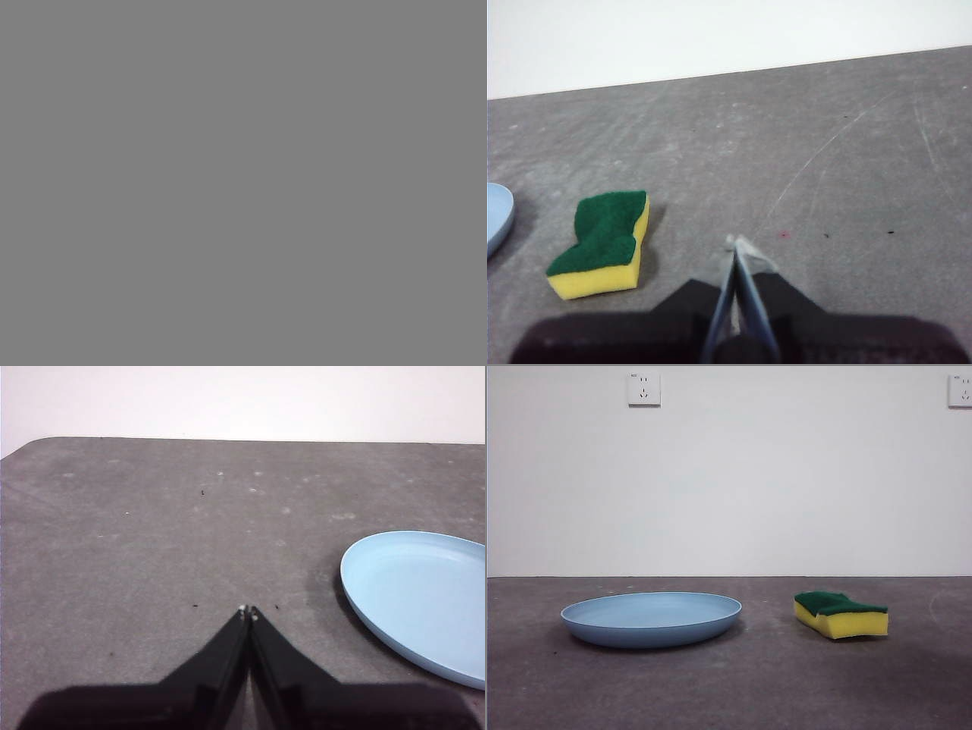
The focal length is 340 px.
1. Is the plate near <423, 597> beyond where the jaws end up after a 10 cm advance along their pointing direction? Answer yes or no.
Yes
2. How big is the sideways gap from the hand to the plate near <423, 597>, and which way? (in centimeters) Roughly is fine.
17 cm right
